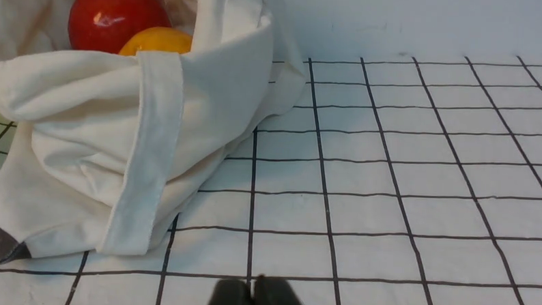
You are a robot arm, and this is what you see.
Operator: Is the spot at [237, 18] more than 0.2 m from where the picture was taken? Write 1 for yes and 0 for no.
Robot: 1
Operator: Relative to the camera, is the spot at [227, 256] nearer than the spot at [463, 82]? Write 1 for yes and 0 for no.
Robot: 1
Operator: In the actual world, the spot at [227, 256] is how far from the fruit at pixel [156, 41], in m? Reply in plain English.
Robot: From the spot at [227, 256] to the fruit at pixel [156, 41] it is 0.176 m.
